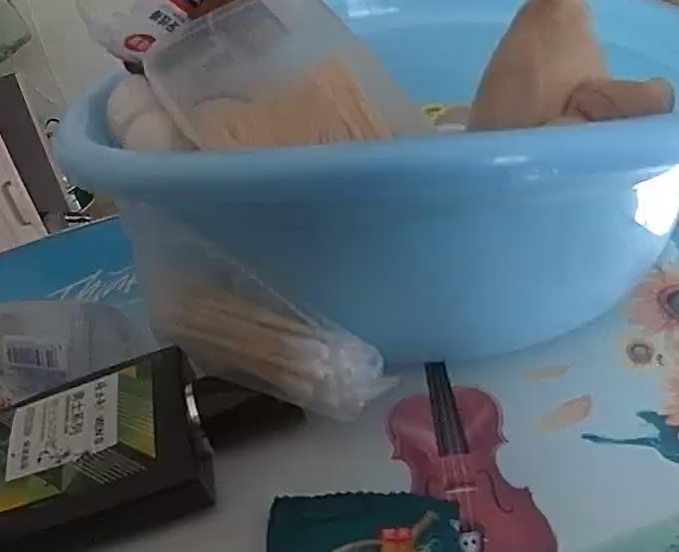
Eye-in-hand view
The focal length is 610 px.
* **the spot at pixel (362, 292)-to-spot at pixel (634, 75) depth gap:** 8 centimetres
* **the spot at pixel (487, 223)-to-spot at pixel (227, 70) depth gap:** 4 centimetres
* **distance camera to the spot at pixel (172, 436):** 16 centimetres
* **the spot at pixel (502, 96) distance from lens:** 14 centimetres
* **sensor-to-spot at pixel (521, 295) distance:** 16 centimetres
